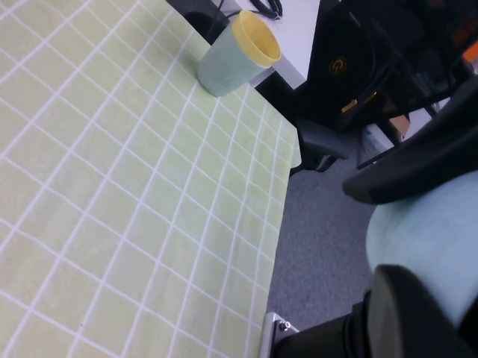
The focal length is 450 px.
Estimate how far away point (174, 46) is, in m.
0.564
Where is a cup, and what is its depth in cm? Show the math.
Position in the image: (246, 48)
Opposite edges: (206, 88), (267, 27)
Apparent span = sqrt((267 - 206)**2 + (88 - 27)**2) = 86 px
Physical span ~ 10.6 cm
Depth = focal length * physical span / apparent span = 450 * 10.6 / 86 = 55.5 cm
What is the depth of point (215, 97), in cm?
58.5
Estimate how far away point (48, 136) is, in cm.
37.7
